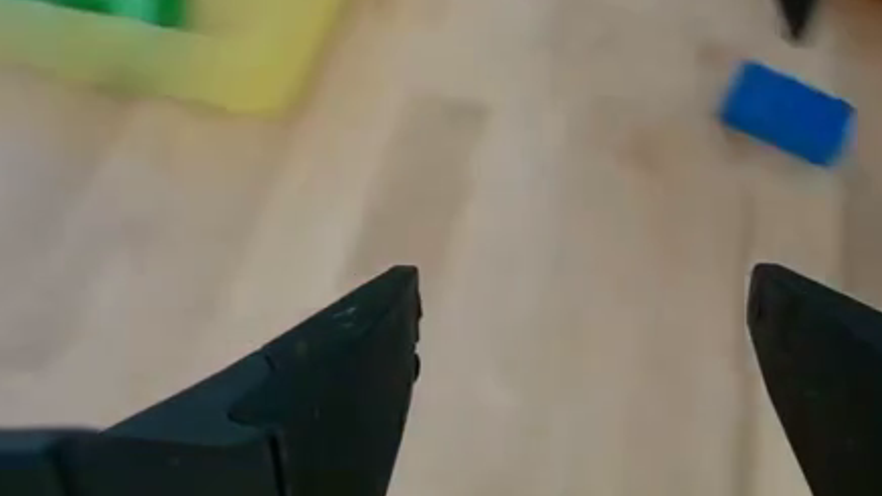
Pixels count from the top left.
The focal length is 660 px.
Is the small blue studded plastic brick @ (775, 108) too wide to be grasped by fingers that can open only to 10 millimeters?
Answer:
yes
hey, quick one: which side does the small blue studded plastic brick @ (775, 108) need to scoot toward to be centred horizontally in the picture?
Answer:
left
